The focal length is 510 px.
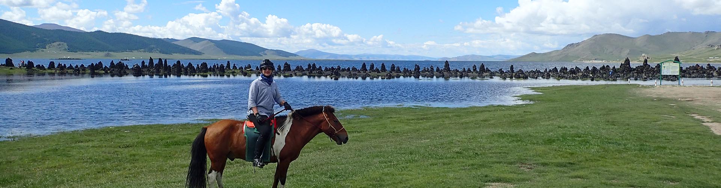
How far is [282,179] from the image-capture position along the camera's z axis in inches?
417

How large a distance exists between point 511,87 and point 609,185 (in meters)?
67.7

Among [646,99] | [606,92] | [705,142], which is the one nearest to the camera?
[705,142]

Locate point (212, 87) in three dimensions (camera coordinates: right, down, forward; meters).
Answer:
(-21.76, -0.91, 75.00)

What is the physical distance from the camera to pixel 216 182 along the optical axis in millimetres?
13438

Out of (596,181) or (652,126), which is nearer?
(596,181)

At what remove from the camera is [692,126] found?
74.0ft

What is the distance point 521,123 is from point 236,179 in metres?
18.3

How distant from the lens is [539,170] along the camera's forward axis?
1402 centimetres

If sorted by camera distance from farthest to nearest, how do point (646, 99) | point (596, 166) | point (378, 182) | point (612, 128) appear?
point (646, 99)
point (612, 128)
point (596, 166)
point (378, 182)

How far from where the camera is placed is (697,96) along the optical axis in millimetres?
42594

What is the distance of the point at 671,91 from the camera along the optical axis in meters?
49.0

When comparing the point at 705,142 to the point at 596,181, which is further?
the point at 705,142

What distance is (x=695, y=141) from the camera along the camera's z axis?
60.9 feet

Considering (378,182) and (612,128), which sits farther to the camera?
(612,128)

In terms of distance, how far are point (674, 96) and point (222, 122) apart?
4456cm

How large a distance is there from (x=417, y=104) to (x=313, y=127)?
38996mm

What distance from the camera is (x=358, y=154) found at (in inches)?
710

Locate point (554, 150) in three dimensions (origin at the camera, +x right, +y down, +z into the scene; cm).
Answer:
(646, 188, 1698)

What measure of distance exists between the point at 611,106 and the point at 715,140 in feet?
52.8

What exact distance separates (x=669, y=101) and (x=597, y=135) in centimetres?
2304

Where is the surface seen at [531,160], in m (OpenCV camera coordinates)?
(5.18, 2.01, 15.45)

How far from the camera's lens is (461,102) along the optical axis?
168ft
